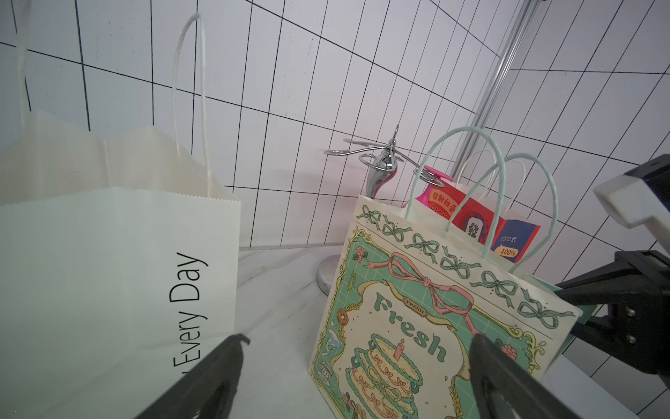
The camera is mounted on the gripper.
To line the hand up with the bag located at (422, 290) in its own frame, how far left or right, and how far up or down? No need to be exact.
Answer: right 3 in, down 3 in
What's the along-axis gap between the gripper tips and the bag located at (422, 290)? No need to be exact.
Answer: about 4 in
